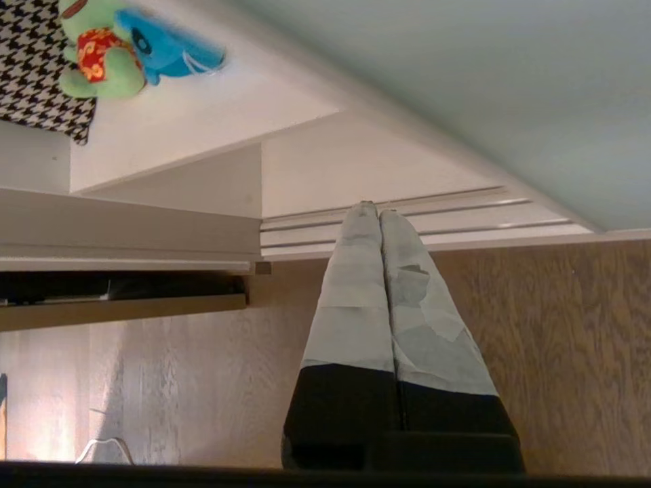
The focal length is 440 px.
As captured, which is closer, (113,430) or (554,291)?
(554,291)

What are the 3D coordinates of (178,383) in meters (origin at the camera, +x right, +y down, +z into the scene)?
(-0.488, 0.461, 1.447)

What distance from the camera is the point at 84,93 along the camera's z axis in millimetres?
592

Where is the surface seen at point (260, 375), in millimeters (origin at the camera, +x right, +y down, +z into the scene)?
(-180, 365, 1214)

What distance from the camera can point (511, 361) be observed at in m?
0.820

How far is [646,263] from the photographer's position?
0.703 metres

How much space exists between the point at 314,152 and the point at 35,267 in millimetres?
612

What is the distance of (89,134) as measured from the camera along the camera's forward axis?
0.716m

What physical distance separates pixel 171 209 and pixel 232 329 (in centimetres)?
49.2

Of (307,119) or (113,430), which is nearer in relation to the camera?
(307,119)

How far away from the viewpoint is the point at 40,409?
2.115m

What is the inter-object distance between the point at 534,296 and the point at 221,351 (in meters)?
0.903

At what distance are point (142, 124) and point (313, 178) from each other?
1.544 feet

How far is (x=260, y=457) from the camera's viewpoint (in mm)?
1204

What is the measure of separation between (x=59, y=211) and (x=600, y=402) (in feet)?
3.274

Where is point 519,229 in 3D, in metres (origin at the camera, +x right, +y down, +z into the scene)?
(0.344, -0.026, 0.759)

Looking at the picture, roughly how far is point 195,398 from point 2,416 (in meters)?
1.788

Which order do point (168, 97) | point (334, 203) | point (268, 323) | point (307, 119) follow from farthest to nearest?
point (268, 323)
point (334, 203)
point (168, 97)
point (307, 119)

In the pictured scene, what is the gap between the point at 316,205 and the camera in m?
1.023

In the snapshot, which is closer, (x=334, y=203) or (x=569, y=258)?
(x=569, y=258)

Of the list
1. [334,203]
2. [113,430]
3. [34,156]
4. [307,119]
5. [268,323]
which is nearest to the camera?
[307,119]

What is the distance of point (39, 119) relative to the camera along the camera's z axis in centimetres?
66.7

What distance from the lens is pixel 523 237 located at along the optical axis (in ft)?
2.486
